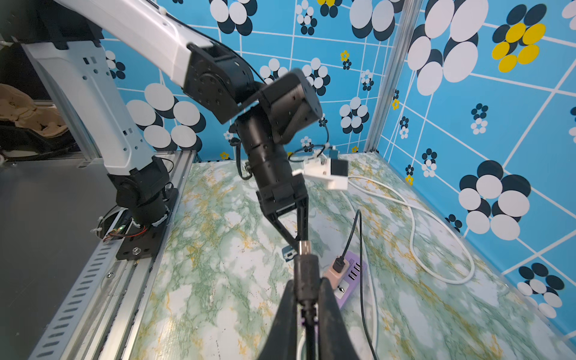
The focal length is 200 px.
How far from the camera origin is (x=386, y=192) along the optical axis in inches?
26.09

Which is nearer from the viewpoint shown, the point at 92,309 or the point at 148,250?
the point at 92,309

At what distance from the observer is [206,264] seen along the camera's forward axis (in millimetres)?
406

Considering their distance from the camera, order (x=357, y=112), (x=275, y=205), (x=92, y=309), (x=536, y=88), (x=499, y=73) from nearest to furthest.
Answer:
(x=275, y=205)
(x=92, y=309)
(x=536, y=88)
(x=499, y=73)
(x=357, y=112)

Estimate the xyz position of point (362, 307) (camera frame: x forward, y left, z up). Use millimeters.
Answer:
(365, -114, -223)

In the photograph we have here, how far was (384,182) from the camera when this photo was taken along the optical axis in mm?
709

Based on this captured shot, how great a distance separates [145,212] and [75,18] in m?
0.31

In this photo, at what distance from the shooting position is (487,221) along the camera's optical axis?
50.3 centimetres

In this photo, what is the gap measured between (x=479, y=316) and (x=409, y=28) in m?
0.76

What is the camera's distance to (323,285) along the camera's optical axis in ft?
0.28

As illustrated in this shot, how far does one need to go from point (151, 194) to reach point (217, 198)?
0.16 m

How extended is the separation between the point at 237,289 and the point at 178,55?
359 mm

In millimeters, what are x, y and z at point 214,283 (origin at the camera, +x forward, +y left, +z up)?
(378, 160, -189)

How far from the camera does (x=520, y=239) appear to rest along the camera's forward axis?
44.2 centimetres

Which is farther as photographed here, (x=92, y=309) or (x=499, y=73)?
(x=499, y=73)

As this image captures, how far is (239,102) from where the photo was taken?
252 mm

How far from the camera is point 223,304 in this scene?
0.35 m
